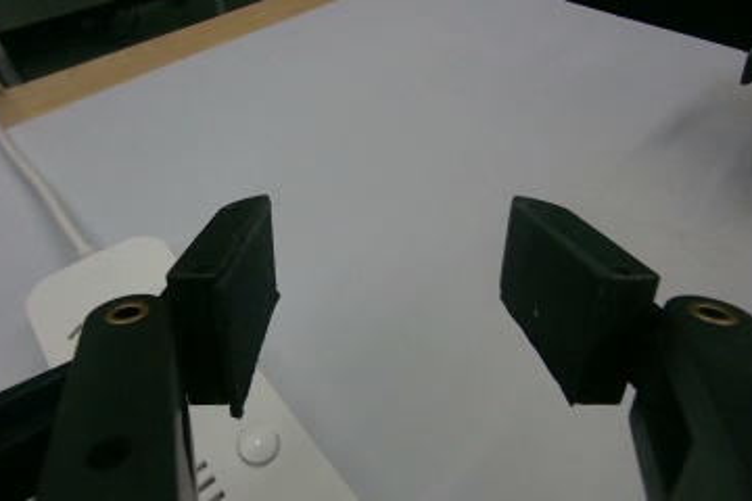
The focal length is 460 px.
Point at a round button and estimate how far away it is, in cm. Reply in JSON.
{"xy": [260, 447], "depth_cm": 16.8}
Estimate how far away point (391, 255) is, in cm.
27.4
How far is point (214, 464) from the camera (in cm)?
16.3
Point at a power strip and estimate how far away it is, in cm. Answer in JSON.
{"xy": [111, 284], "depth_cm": 21.4}
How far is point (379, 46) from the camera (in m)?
0.45
